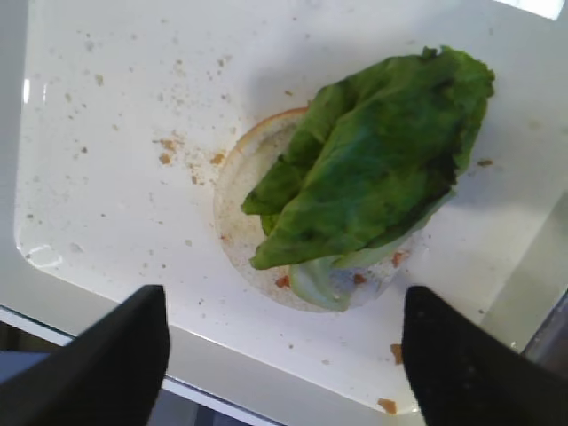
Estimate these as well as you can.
How far from the camera would you say the lettuce at (373, 169) is? Roughly is fine.
Answer: Approx. 148 mm.
Check the length of the lettuce at (373, 169). Roughly is fine.
Answer: Approx. 104 mm.
Do you know how wide the lettuce at (373, 169) is? Roughly is fine.
Answer: Approx. 57 mm.
